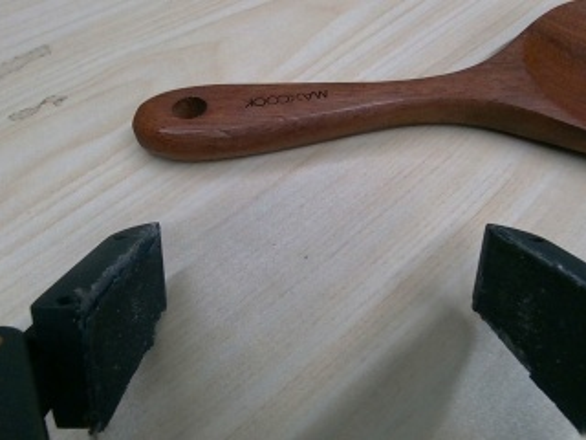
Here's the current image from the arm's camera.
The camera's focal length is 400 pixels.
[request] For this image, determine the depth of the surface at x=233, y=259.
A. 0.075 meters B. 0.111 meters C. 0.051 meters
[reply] B
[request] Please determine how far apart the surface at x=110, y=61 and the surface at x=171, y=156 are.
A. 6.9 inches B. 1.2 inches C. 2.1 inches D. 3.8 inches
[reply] C
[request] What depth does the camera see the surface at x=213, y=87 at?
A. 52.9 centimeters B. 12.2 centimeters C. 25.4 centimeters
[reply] B
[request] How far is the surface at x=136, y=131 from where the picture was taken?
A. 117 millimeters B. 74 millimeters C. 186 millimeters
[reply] A
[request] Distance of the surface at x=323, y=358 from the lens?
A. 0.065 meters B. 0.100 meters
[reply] B
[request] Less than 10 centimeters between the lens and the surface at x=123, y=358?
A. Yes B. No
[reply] A
